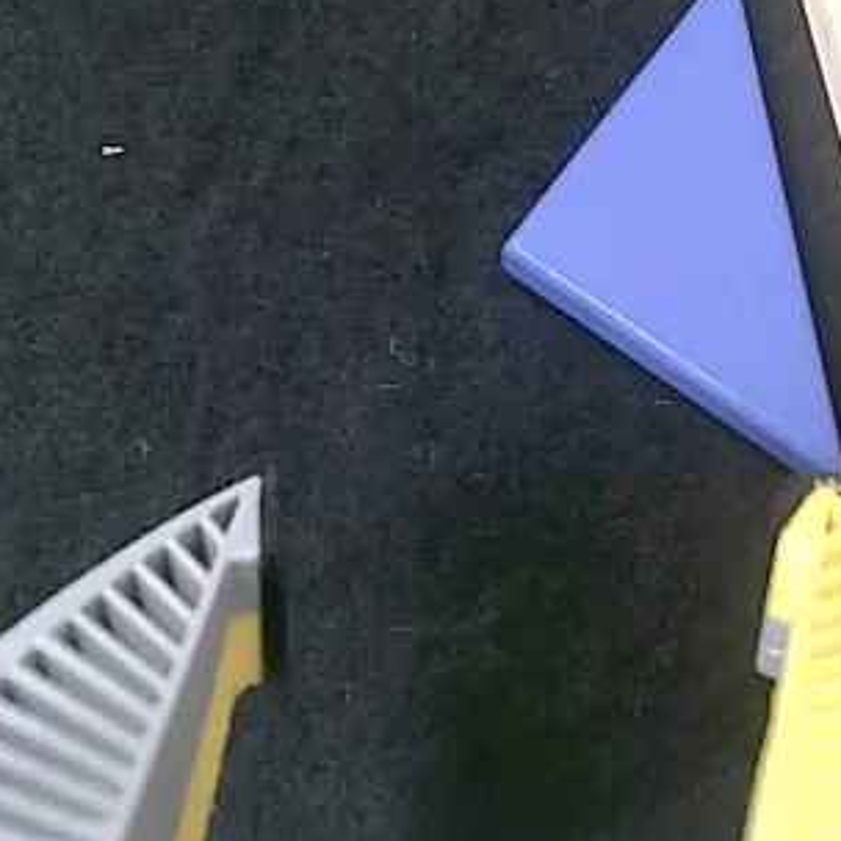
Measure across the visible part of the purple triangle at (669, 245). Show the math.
Physical span ≈ 3.3 cm
Opposite edges: (516, 280), (789, 219)
Apparent span = √((789 − 516)² + (280 − 219)²) = 280 px
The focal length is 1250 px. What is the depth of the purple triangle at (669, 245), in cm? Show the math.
Distance = focal length × physical span / apparent span = 1250 × 3.3 / 280 = 14.7 cm
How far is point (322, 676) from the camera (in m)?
0.147
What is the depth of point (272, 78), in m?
0.170
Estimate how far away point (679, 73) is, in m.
0.157
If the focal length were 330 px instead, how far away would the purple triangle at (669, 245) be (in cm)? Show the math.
Distance = focal length × physical span / apparent span = 330 × 3.3 / 280 = 3.9 cm
